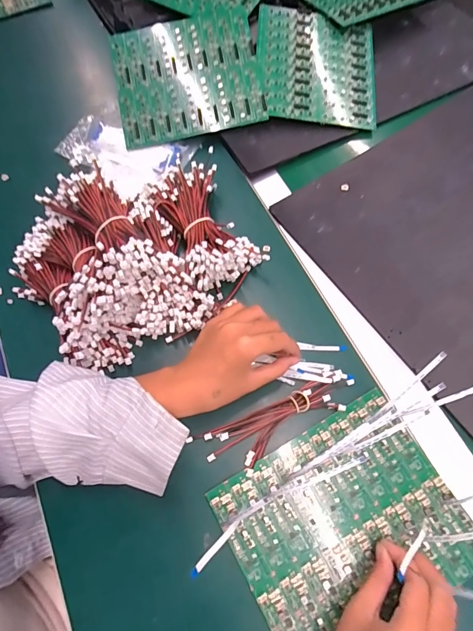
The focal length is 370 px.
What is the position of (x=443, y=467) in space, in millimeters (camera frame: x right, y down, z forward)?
(194, 142, 349)

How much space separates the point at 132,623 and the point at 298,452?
0.202m

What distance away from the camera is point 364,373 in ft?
1.281

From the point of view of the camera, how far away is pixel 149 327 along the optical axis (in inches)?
15.18

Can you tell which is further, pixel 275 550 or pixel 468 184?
pixel 468 184

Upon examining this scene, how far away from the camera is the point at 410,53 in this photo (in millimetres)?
544

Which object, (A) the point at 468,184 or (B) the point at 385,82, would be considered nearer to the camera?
(A) the point at 468,184

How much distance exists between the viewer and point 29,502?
1.139 feet

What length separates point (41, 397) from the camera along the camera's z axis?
1.077 feet

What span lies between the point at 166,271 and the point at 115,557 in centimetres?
27.0

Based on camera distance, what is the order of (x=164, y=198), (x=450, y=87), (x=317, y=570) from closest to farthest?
(x=317, y=570) → (x=164, y=198) → (x=450, y=87)

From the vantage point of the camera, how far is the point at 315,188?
0.473 m

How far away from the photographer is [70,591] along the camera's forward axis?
0.328m

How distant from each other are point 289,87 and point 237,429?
1.514 feet

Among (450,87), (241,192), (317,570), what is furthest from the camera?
(450,87)

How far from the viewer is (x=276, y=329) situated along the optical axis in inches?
13.71

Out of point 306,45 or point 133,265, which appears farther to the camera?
point 306,45

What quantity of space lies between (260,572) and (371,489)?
0.124 metres

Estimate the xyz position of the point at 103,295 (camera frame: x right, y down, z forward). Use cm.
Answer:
(-12.3, -1.8, 34.1)

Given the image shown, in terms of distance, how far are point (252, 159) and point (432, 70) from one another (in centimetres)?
31.6

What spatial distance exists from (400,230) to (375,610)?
0.376m

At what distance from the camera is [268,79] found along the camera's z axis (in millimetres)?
514

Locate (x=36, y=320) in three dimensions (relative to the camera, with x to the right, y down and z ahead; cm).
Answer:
(-23.5, 0.5, 43.2)
